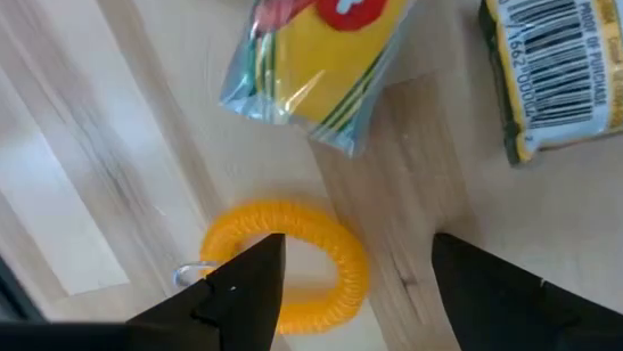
Find the distance between pixel (551, 87) and the camera. Measure in meters. Digits only.
0.065
Give the depth of the pale wooden bench at (64, 149) relative to the camera. Measure in meters. Digits only.
0.119
Would you say pixel (445, 55) is behind pixel (66, 121), depth-wise, from the camera's view? True or false?
false
How far apart are the pale wooden bench at (64, 149) and pixel (481, 164) in real space, point to point in meters? Digits only.
0.124
Length of the straight line joining pixel (497, 41) and pixel (518, 227) in meters? Digits only.
0.049
Is it pixel (481, 164) or pixel (497, 41) that's closer to the camera?
pixel (497, 41)
Less than 0.2 m from the camera: is that where pixel (465, 334) is? True or false?
true
Can you estimate how far pixel (465, 334) is from pixel (551, 87) in meters? Digits only.
0.057
